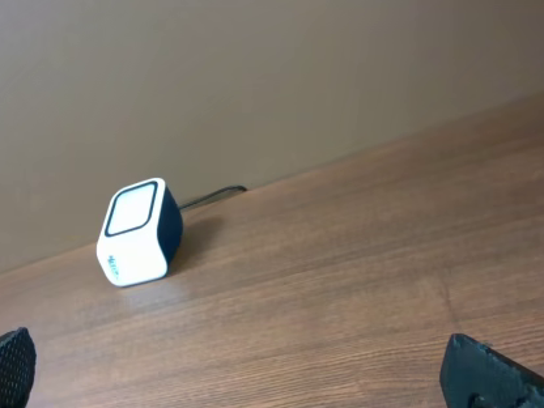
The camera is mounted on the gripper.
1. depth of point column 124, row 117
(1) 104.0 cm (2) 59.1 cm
(2)
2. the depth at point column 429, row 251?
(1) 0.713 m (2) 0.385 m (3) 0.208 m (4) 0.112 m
(2)
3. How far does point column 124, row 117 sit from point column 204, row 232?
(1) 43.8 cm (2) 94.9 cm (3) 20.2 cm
(3)
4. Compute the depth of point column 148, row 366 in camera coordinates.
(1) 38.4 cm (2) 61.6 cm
(1)
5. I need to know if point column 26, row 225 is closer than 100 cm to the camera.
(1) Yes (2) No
(1)
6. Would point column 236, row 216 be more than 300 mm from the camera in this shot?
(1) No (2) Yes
(2)
